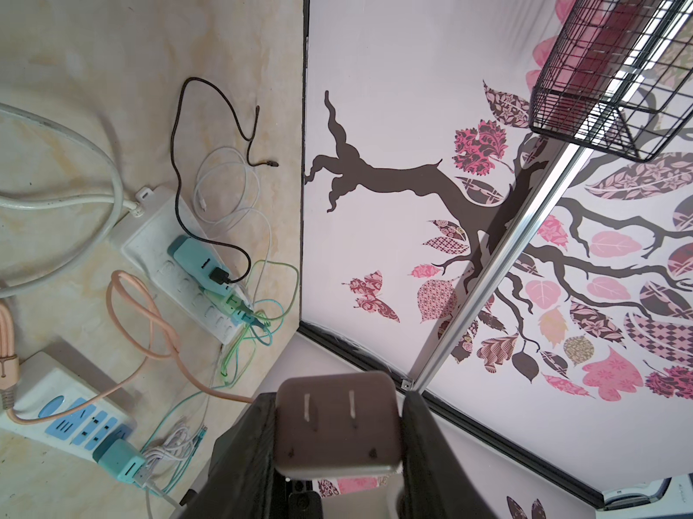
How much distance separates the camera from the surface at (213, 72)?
Close to 31.3 cm.

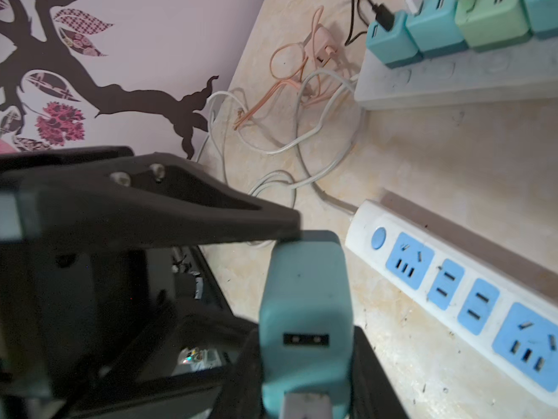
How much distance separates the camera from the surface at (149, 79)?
Close to 65.9 cm.

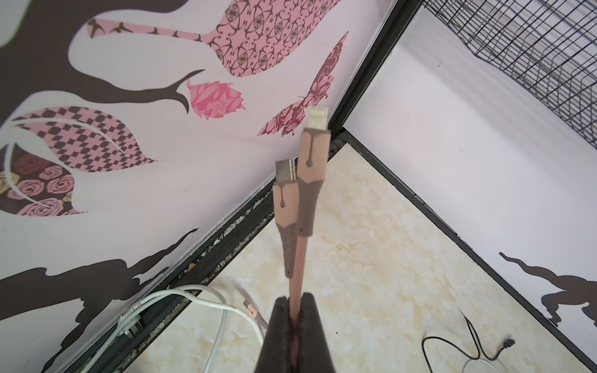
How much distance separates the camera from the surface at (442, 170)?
Close to 51.6 cm.

